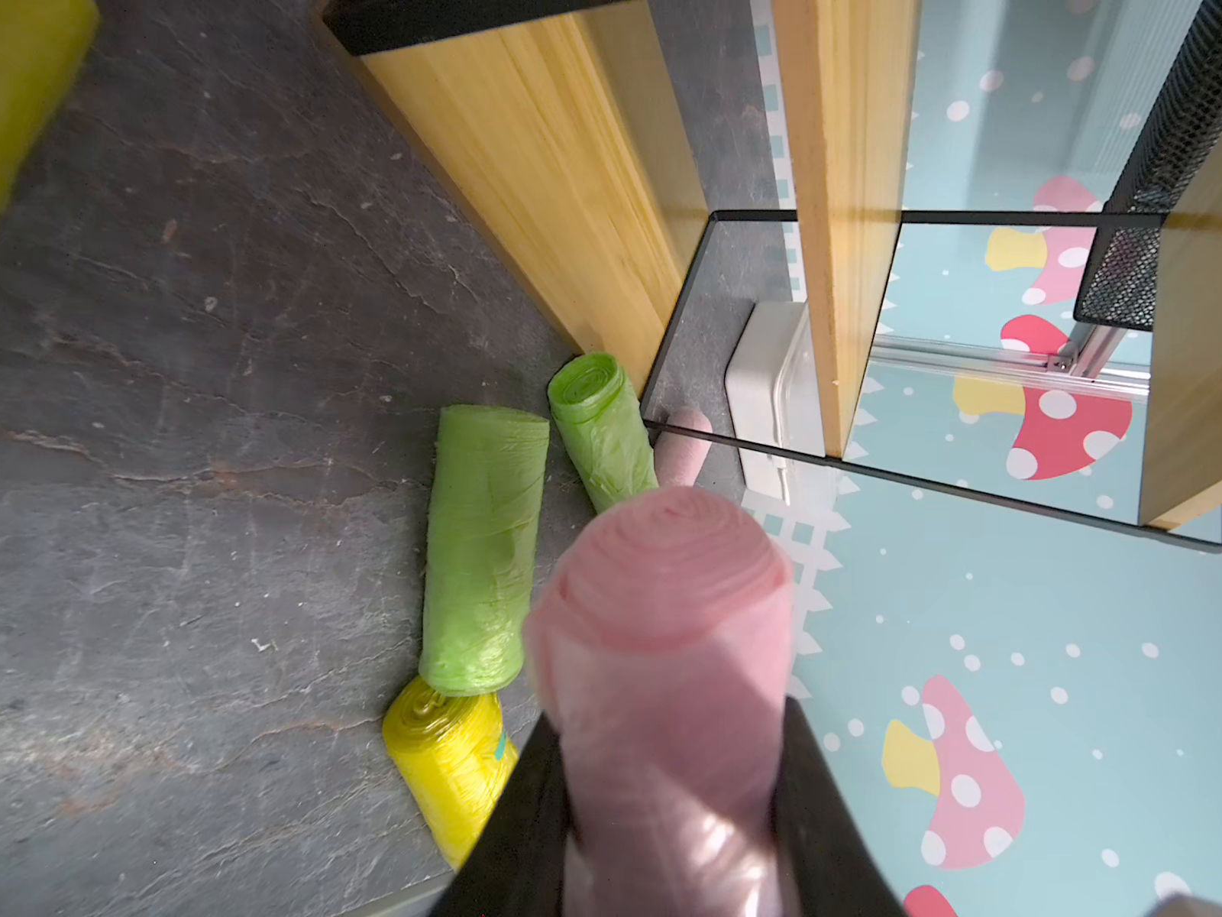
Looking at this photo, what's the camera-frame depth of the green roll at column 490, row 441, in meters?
0.241
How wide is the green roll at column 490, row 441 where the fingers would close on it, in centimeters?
5.1
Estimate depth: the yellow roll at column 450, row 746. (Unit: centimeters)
25.0
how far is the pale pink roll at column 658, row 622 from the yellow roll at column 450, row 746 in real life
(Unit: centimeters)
23.8
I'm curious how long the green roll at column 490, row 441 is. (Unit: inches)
5.4
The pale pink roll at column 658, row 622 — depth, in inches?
2.8
